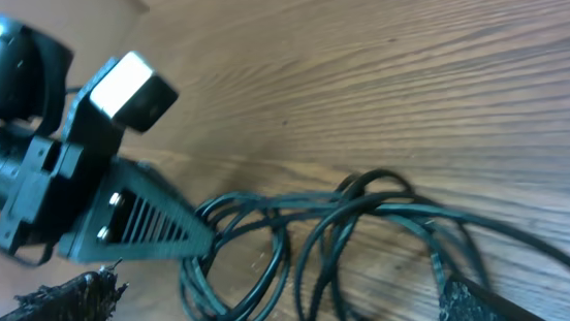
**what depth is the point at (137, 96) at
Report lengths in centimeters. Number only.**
20.6

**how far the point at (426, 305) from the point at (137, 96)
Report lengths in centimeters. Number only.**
21.0

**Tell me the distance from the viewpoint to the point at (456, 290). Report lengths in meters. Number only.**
0.087

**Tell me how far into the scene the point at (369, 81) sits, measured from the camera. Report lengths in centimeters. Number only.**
28.9

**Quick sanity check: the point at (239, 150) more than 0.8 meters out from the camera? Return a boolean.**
false

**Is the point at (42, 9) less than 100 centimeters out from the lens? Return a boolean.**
true

